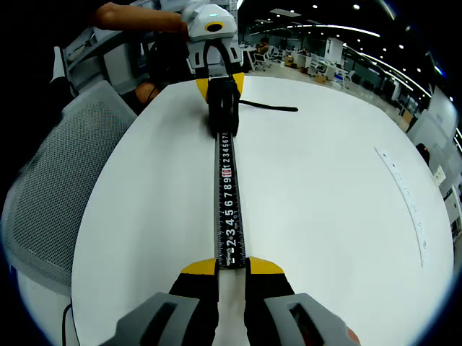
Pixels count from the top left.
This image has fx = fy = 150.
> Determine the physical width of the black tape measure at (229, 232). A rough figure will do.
Approximately 1 inch.
